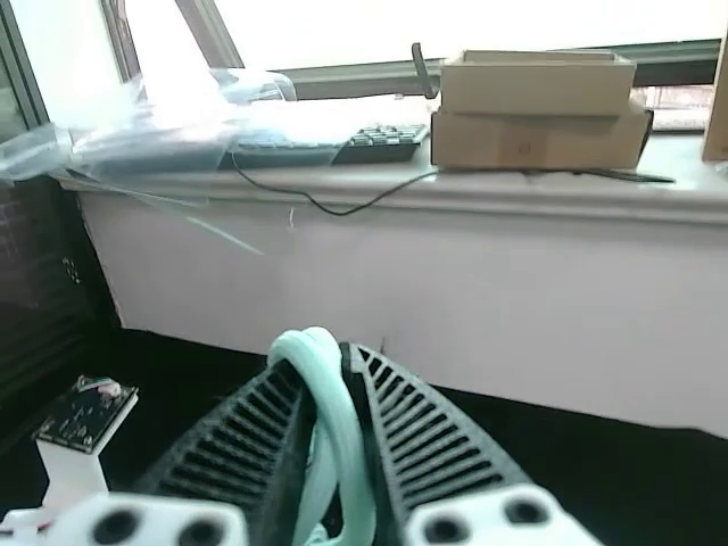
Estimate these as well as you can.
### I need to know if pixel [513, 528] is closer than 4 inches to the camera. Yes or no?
Yes

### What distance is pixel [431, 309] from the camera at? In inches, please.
Pixel [431, 309] sits about 23.8 inches away.

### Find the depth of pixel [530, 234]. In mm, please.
About 508 millimeters.

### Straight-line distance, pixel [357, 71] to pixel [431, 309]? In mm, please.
Around 399 millimeters, point to point.

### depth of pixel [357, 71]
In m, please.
Depth: 0.782 meters.

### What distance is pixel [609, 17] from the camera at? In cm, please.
Roughly 64.5 centimeters from the viewpoint.

